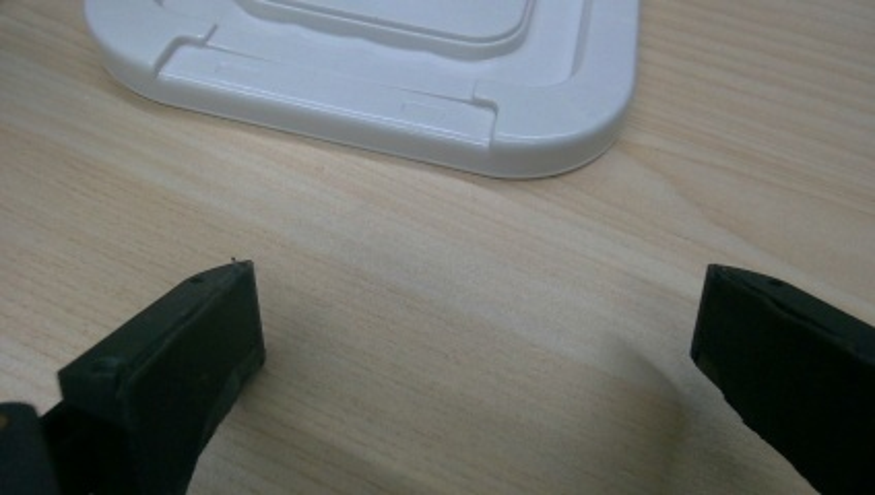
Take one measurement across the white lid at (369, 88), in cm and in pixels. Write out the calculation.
Real size ≈ 14.3 cm
Opposite edges: (131, 88), (632, 88)
Size in the image = 632 - 131 = 501 px
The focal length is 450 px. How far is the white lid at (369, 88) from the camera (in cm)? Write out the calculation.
Distance from the camera = focal length × real size / size in the image = 450 × 14.3 / 501 = 12.8 cm
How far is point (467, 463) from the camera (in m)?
0.089
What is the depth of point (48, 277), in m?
0.102
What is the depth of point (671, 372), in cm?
10.1
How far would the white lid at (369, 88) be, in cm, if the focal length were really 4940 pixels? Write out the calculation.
Distance from the camera = focal length × real size / size in the image = 4940 × 14.3 / 501 = 141.0 cm
